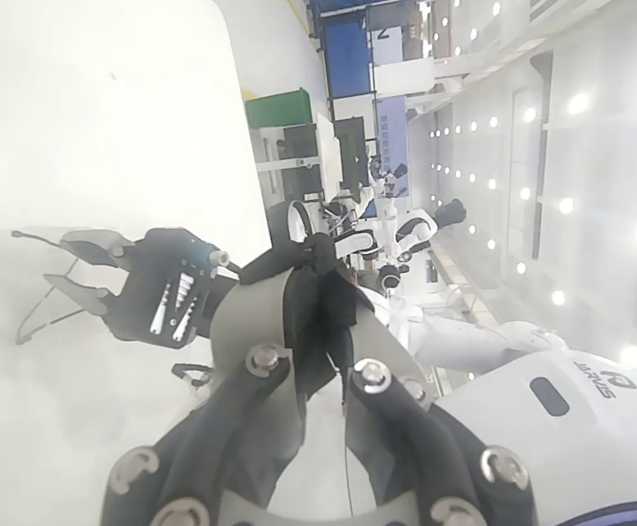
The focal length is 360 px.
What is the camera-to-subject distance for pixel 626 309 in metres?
4.59

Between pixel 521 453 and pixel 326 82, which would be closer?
pixel 521 453

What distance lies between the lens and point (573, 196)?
5.24 metres

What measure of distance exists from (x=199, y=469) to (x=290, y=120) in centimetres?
278.2

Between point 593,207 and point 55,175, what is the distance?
6.14 metres

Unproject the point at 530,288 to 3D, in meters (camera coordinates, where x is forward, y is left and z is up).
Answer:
(5.871, -3.478, -0.443)

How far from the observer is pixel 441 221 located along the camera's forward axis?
9.297 ft

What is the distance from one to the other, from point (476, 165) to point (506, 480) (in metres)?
7.08

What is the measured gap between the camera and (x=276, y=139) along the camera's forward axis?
3025 millimetres

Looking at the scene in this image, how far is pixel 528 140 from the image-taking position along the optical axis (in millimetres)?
5886

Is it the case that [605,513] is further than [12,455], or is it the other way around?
[605,513]

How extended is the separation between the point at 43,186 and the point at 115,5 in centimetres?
26.8

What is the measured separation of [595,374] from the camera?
42.1 cm

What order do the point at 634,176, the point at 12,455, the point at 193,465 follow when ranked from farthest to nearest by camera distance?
the point at 634,176, the point at 12,455, the point at 193,465

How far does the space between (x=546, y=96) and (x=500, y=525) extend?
275.21 inches

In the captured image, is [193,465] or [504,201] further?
[504,201]

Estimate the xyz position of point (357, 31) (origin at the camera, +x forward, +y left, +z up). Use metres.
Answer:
(5.292, -0.560, 3.216)

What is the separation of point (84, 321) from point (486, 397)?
49.3 centimetres

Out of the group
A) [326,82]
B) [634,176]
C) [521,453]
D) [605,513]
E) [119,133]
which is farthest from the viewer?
[326,82]

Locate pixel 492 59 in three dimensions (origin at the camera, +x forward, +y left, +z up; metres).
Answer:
(5.789, -2.720, 3.137)

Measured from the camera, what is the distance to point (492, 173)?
6301 millimetres

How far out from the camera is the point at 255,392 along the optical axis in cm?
8.6

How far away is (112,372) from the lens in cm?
38.6
